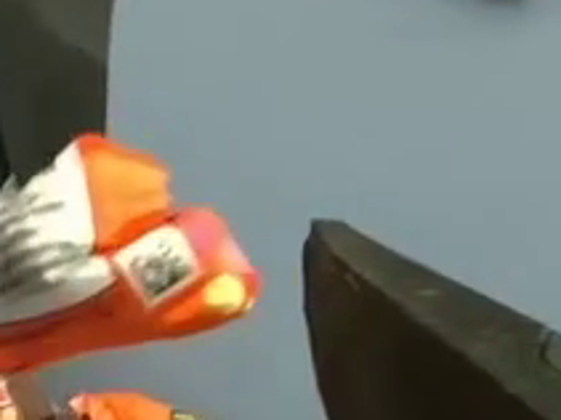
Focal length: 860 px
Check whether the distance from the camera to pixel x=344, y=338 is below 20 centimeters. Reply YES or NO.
YES
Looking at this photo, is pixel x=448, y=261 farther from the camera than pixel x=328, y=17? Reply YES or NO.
NO
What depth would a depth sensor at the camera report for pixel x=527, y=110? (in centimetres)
37.0
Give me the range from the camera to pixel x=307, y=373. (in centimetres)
28.0
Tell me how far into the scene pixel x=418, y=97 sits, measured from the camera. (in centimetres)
36.1
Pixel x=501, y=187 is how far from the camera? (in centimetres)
34.3
